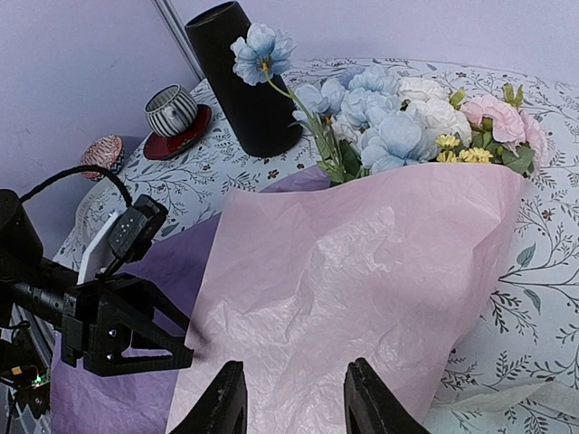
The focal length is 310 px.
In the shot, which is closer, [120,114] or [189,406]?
[189,406]

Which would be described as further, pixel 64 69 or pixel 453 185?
pixel 64 69

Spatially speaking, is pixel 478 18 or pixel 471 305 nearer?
pixel 471 305

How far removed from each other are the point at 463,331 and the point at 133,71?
78.3cm

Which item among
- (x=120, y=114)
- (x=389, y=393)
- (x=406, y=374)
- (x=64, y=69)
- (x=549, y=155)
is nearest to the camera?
(x=389, y=393)

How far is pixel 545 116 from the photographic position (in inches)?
12.56

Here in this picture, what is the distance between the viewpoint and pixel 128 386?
0.841ft

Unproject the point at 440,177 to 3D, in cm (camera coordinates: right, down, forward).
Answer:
(10.7, -2.7, 20.3)

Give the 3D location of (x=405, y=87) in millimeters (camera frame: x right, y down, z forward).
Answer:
(124, -138, 297)

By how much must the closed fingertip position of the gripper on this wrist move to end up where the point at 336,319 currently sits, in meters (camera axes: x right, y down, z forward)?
(0.030, 0.020, 0.109)

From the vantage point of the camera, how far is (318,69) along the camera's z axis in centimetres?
55.8

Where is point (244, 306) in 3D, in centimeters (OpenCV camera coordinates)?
(-3.6, 7.1, 23.3)

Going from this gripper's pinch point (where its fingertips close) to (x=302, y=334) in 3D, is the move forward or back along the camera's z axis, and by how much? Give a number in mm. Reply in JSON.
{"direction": "forward", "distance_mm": 116}

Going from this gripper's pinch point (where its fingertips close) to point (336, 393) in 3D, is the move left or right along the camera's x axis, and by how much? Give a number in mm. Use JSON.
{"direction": "right", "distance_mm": 28}

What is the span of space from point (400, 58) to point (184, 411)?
612 mm

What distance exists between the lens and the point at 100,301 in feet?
0.61

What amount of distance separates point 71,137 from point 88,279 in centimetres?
50.4

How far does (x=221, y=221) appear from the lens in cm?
28.1

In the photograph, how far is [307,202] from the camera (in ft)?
0.85

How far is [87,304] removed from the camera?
18.9 centimetres

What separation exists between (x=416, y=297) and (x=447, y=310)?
0.02m

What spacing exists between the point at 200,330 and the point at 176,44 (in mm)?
742

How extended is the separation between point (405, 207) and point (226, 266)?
155 mm

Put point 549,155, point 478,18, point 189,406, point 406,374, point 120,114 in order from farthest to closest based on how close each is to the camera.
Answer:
point 120,114 → point 478,18 → point 549,155 → point 189,406 → point 406,374

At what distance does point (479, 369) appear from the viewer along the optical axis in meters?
0.20

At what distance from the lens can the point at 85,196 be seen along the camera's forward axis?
1.764ft

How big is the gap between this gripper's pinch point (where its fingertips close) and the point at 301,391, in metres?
0.12
